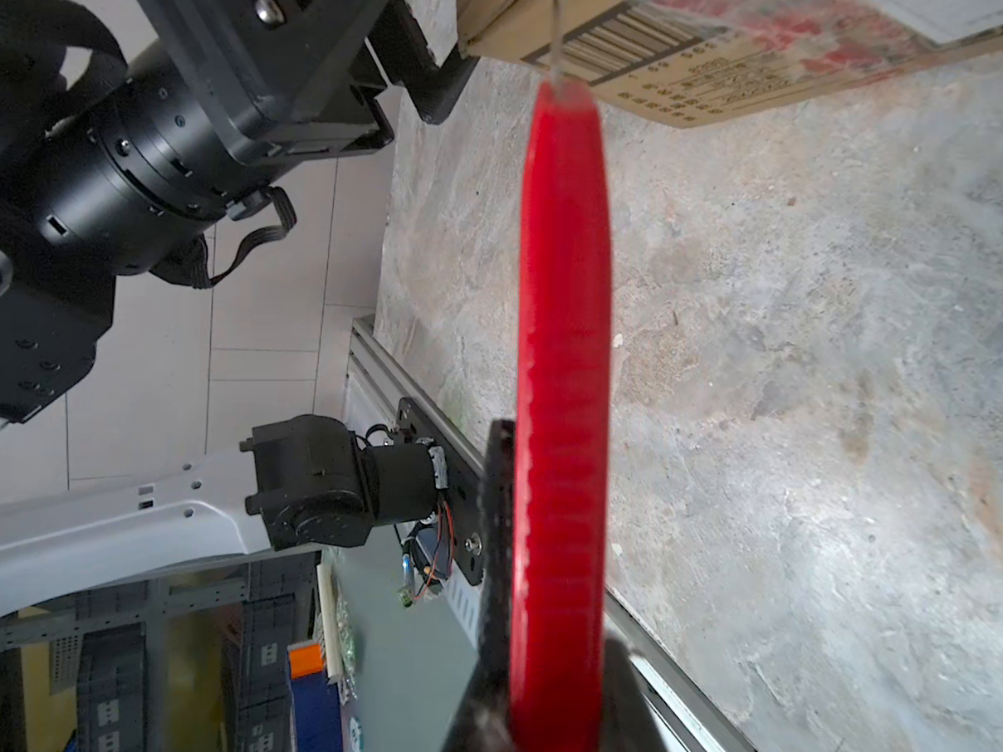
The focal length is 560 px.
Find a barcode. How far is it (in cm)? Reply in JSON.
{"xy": [633, 34], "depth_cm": 17.2}
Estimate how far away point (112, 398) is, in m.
0.626
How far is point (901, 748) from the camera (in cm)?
19.6
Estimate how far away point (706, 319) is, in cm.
26.8
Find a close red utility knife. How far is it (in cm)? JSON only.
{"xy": [562, 390], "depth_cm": 6.8}
